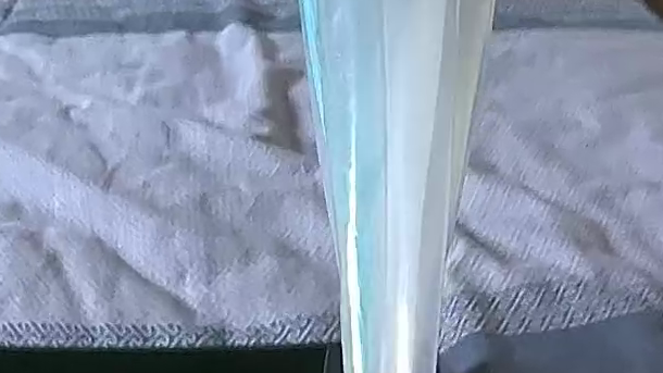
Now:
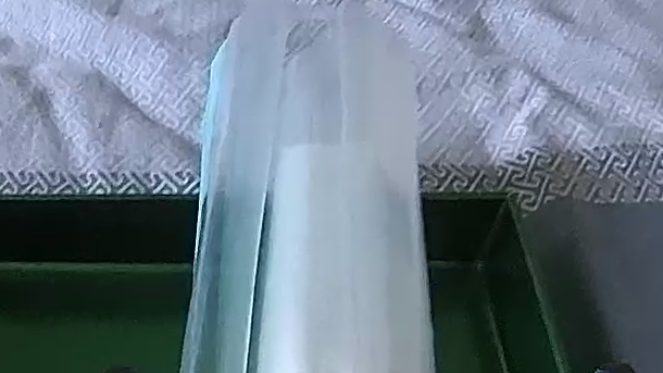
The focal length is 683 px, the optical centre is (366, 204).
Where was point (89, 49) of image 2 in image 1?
[89, 216]
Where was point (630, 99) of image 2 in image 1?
[541, 241]
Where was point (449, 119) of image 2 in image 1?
hidden
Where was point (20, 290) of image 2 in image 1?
out of view
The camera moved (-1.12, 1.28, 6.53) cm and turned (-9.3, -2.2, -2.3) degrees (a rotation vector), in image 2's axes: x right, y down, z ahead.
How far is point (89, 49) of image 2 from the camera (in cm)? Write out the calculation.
In image 1: (89, 216)
Lens distortion: too large to triangulate
Estimated depth ≈ 26.5 cm
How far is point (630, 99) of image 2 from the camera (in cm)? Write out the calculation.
In image 1: (541, 241)
Lens distortion: too large to triangulate
Estimated depth ≈ 28.7 cm
